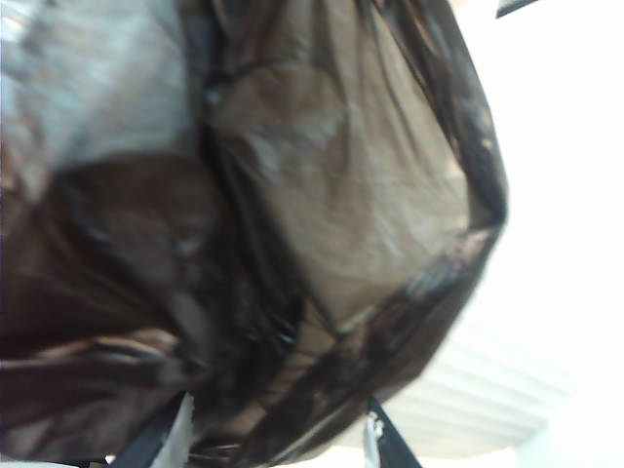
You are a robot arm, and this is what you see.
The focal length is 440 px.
how much further is the spot at (572, 421) than the bag at (292, 194) from the cam
Answer in m. Leave out the unit.
Answer:
0.129
how much further is the spot at (526, 372) than the spot at (200, 327) from the cam
Answer in m. Leave out the unit.
Answer:
0.116
how much further is the spot at (571, 16) than the spot at (39, 162) from the cam
Answer in m. Leave out the unit.
Answer:
0.278
how much further is the spot at (546, 221) than the spot at (14, 224) from the cam
Answer in m. Leave out the unit.
Answer:
0.215
